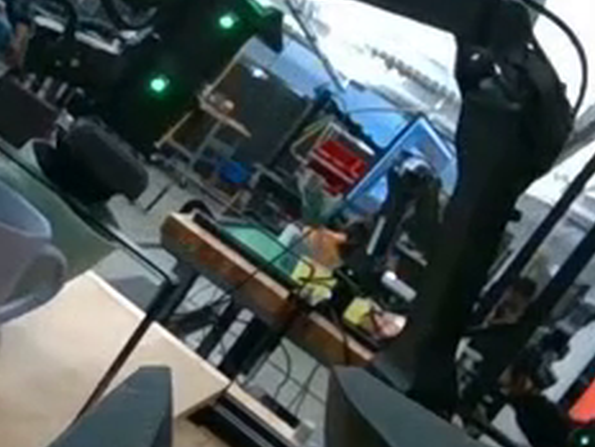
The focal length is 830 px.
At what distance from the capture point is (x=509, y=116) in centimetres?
66.0

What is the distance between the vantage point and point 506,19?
63.2 cm

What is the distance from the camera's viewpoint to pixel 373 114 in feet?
13.255

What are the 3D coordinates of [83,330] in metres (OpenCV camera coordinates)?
(-0.169, 0.084, 0.637)

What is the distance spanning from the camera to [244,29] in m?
0.543

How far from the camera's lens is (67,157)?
476 mm

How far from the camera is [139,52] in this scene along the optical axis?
525 millimetres

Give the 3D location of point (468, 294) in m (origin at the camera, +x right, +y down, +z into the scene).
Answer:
(0.140, 0.060, 0.719)

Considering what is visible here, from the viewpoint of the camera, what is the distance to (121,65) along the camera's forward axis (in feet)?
1.719

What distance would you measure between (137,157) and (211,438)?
34.7 cm

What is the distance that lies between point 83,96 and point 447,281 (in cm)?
34.9

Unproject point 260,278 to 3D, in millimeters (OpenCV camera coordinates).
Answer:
(-81, 114, 1714)

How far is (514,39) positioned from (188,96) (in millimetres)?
252

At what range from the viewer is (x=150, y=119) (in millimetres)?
536

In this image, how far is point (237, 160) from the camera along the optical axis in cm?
400.4
